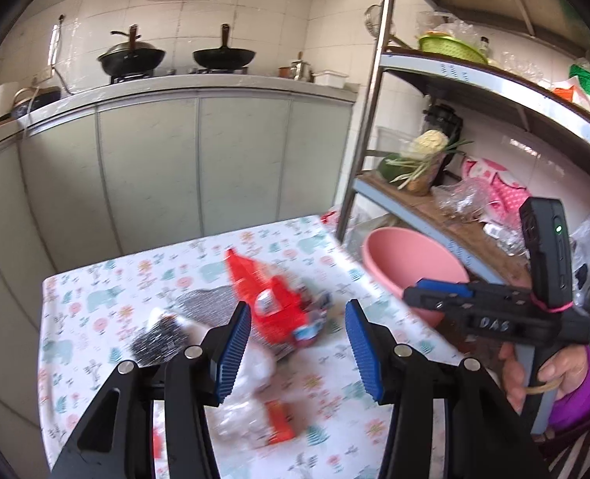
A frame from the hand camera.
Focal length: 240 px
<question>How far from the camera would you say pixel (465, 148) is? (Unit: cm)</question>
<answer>Approximately 67.6 centimetres.</answer>
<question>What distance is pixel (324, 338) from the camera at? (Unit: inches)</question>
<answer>Approximately 10.4 inches.</answer>
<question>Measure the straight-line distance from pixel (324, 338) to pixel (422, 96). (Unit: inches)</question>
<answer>Approximately 39.4 inches.</answer>
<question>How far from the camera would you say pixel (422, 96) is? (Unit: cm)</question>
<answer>Approximately 76.8 centimetres.</answer>
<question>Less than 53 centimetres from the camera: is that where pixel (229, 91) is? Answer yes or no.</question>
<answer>No.</answer>
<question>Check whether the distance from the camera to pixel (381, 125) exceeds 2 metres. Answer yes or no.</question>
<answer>No.</answer>
